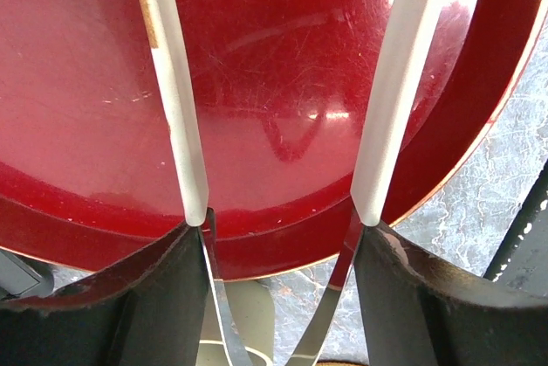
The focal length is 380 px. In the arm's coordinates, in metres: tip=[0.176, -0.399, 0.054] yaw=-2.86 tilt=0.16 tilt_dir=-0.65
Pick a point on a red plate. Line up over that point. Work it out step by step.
Red plate: pixel (43, 167)
Spot straight below the gripper: (290, 148)
Offset right in the picture ≈ -0.131 m
Offset up in the picture ≈ -0.021 m
Picture right, in the arm's axes = (cos(yaw), sin(yaw)) = (cos(-2.86), sin(-2.86)) = (-0.961, -0.278)
Picture up, in the arm's axes = (-sin(yaw), cos(yaw)) = (0.278, -0.961)
Move = offset right × picture right + offset up × picture up = -0.131 × (-0.961, -0.278) + (-0.021) × (0.278, -0.961) = (0.120, 0.057) m
New position = tip + move = (0.176, -0.399) + (0.120, 0.057) = (0.296, -0.342) m
Distance to move = √(0.120² + 0.057²) = 0.133 m
Lined up already (within 0.02 m)? 0.133 ≥ 0.02, so no
